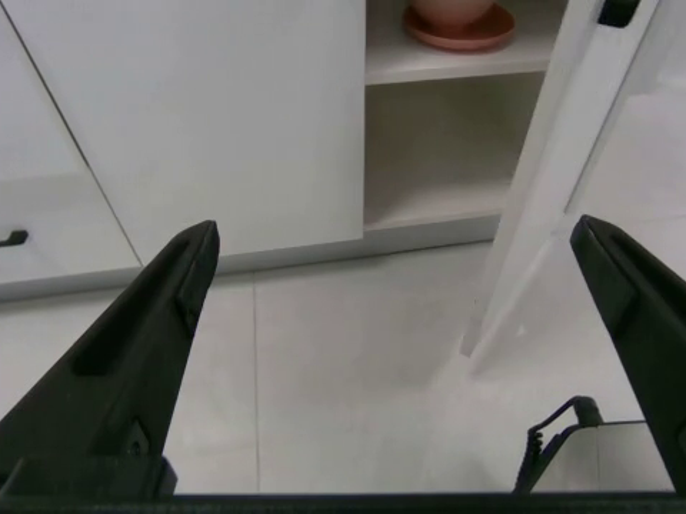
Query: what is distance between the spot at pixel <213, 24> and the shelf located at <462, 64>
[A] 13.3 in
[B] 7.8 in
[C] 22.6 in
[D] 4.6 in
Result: [A]
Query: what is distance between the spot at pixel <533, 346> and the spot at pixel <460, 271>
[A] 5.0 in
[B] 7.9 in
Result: [B]
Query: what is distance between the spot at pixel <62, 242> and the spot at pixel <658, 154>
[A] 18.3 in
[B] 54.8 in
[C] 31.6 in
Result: [B]
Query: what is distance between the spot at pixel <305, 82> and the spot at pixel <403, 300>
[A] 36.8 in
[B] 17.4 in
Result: [B]
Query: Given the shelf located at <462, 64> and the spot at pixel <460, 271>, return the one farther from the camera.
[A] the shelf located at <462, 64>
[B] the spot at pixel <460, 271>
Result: [B]
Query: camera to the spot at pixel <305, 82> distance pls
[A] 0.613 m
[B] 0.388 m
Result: [A]
